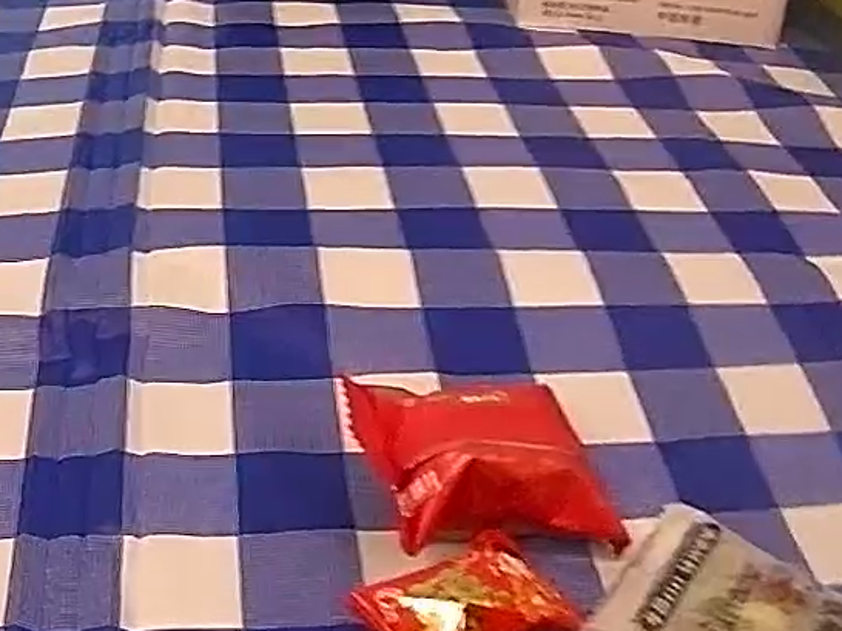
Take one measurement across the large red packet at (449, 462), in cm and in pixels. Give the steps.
True span ≈ 5.4 cm
Opposite edges: (367, 465), (589, 457)
Span in pixels = sqrt((589 - 367)^2 + (465 - 457)^2) = 222 px
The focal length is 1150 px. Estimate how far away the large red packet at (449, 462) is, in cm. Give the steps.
Depth = focal length * true span / span in pixels = 1150 * 5.4 / 222 = 28.0 cm
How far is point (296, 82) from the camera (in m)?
0.45
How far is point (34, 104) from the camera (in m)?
0.42
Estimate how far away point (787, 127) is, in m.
0.45
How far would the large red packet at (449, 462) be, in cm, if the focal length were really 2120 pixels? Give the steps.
Depth = focal length * true span / span in pixels = 2120 * 5.4 / 222 = 51.6 cm
